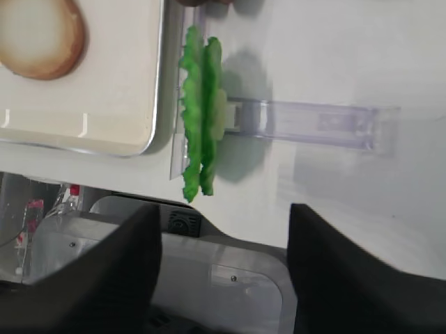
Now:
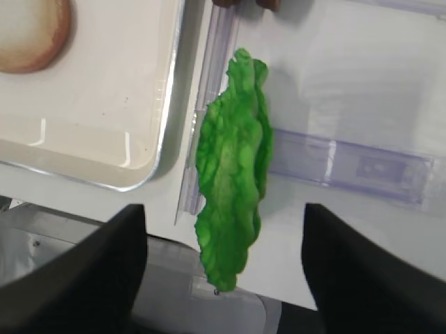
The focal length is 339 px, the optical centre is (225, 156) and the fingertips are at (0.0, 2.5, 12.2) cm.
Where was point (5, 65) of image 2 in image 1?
[37, 73]
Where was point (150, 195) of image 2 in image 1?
[151, 164]
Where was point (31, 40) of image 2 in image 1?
[55, 52]
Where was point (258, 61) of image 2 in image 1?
[217, 41]
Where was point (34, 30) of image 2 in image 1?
[57, 45]
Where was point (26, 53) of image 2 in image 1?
[52, 62]
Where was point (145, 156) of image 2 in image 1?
[146, 133]
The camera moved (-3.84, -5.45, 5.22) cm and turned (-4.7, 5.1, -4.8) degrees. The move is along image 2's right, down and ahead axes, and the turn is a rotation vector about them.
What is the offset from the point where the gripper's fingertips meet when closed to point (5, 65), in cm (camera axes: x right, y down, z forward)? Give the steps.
In image 1: (37, 73)
Lens distortion: small
Corrected for the turn = (37, 73) rotated by (4.7, -5.1, 4.8) degrees = (-1, 19)
Disparity in y = 19 − 65 = -46 px
Pixels from centre = 19 − 156 = -137 px
Depth = (focal length × move down − pixels from centre × move ahead) ÷ disparity = (339 × (-5.45) − (-137) × 5.22) ÷ (-46) = (-1847.55 − (-715.14)) ÷ (-46) = -1132.41 ÷ (-46) = 24.6 cm
Right of the camera ≈ -15.7 cm
Down from the camera ≈ -6.5 cm
From the fingertips = (right, down, depth) − fingertips = (-15.7, -6.5, 24.6) − (0.0, 2.5, 12.2) = (-15.7, -9.0, 12.4) cm
Would closing now pinch that exact spot? no
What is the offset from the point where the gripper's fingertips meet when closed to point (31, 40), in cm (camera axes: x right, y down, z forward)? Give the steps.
In image 1: (55, 52)
Lens distortion: small
Corrected for the turn = (55, 52) rotated by (4.7, -5.1, 4.8) degrees = (21, -2)
Disparity in y = -2 − 40 = -42 px
Pixels from centre = -2 − 156 = -158 px
Depth = (focal length × move down − pixels from centre × move ahead) ÷ disparity = (339 × (-5.45) − (-158) × 5.22) ÷ (-42) = (-1847.55 − (-824.76)) ÷ (-42) = -1022.79 ÷ (-42) = 24.4 cm
Right of the camera ≈ -13.8 cm
Down from the camera ≈ -8.2 cm
From the fingertips = (right, down, depth) − fingertips = (-13.8, -8.2, 24.4) − (0.0, 2.5, 12.2) = (-13.8, -10.7, 12.2) cm
Would closing now pinch that exact spot? no
